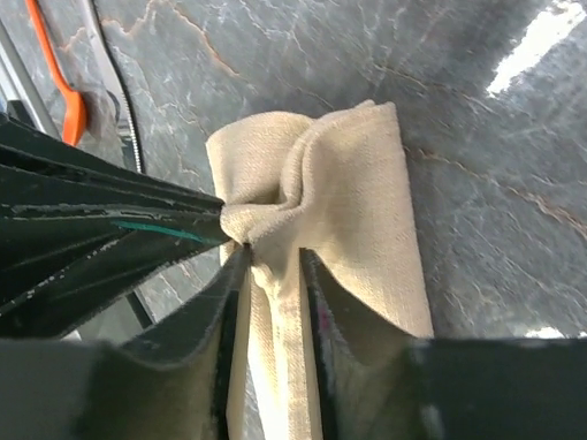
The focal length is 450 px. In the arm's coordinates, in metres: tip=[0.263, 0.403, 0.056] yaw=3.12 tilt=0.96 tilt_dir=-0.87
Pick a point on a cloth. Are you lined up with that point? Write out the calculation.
Cloth: at (320, 184)
Where the gripper would land if lowered vertically: (275, 259)
Offset right in the picture ≈ 0.007 m
Offset up in the picture ≈ 0.024 m
Picture right, in the arm's axes = (cos(yaw), sin(yaw)) = (cos(3.12), sin(3.12)) = (-1.000, 0.022)
Picture up, in the arm's axes = (-sin(yaw), cos(yaw)) = (-0.022, -1.000)
Move = offset right × picture right + offset up × picture up = 0.007 × (-1.000, 0.022) + 0.024 × (-0.022, -1.000) = (-0.008, -0.024) m
Target = tip + move = (0.263, 0.403) + (-0.008, -0.024) = (0.255, 0.379) m
Length of the move = √((-0.008)² + (-0.024)²) = 0.025 m
Lined up (within 0.02 m)? 0.025 ≥ 0.02, so no
